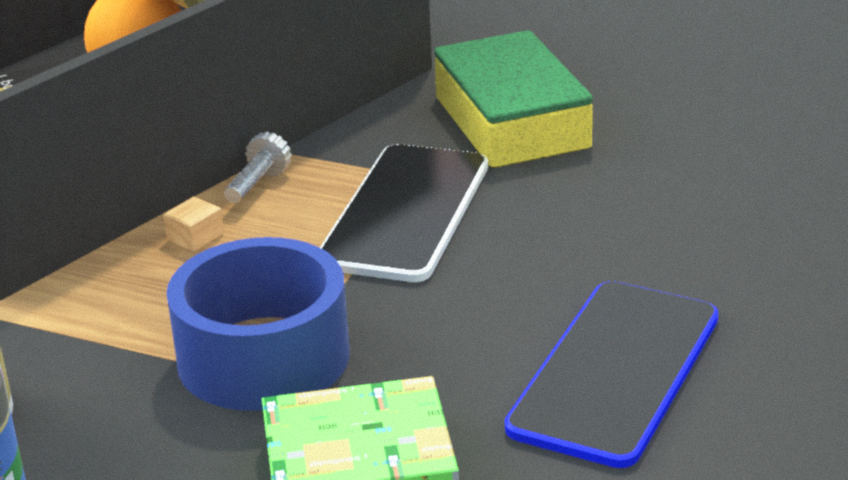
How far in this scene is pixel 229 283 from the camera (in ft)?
3.006

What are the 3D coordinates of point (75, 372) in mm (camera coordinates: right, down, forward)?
(-190, 72, 898)

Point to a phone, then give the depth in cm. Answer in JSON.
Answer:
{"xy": [405, 212], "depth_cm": 101.0}

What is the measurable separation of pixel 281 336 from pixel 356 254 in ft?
0.461

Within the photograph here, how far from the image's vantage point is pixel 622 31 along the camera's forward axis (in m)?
1.235

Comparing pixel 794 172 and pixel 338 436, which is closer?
pixel 338 436

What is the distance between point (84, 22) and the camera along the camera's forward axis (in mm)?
1261

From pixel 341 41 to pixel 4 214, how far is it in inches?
10.88

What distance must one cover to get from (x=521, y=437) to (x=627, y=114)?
0.359 meters

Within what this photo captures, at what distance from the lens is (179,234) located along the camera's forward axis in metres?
0.997

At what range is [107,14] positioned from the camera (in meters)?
1.109

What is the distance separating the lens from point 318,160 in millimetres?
1086

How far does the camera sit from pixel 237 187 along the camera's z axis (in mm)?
1022

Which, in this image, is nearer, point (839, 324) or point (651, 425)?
point (651, 425)

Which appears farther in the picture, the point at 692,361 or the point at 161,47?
the point at 161,47

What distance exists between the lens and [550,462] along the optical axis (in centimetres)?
81.9

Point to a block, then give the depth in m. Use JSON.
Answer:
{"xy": [193, 224], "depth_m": 0.988}

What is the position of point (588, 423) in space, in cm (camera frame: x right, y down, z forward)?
(8.3, 9.2, 83.0)

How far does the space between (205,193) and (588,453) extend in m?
0.354
